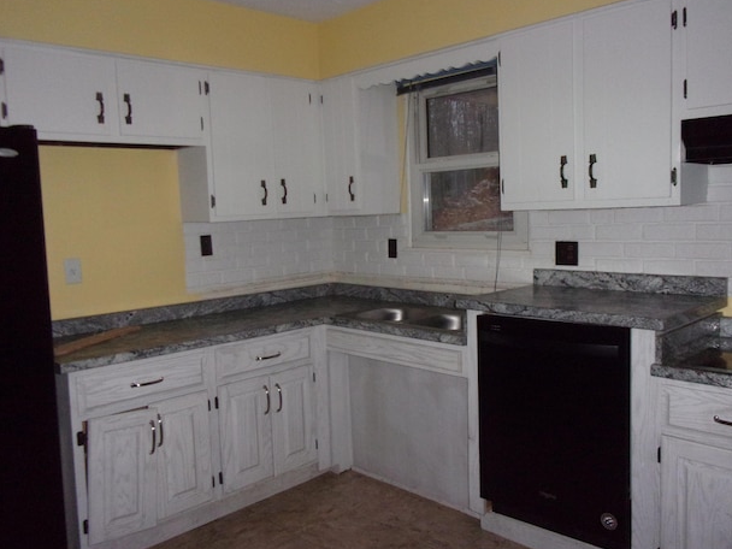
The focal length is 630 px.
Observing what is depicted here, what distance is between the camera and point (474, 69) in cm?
331

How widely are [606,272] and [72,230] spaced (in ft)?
8.20

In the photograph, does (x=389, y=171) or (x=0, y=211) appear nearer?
(x=0, y=211)

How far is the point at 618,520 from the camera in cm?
232

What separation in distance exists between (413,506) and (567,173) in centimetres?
170

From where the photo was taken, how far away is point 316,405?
3.35 m

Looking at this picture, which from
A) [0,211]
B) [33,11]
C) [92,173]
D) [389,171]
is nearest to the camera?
[0,211]

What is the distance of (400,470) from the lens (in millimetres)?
3238

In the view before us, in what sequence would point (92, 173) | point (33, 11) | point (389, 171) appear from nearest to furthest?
point (33, 11) → point (92, 173) → point (389, 171)

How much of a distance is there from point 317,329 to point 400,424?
0.65 m

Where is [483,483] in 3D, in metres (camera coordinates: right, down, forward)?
(0.51, 0.90, 2.75)

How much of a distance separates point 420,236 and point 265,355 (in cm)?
121

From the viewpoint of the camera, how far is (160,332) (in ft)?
9.97

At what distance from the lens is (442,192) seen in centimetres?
369

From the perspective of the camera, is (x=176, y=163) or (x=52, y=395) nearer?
(x=52, y=395)

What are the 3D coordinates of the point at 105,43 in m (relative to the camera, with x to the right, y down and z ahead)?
(-1.16, -1.02, 2.81)

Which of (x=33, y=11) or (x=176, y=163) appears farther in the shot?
(x=176, y=163)

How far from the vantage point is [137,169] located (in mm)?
3232

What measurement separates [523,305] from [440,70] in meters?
1.31

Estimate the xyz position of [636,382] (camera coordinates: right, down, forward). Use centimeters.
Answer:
(95, 38, 223)

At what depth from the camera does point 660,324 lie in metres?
2.15

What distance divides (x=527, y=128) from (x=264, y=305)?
72.5 inches

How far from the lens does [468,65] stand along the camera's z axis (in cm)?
325
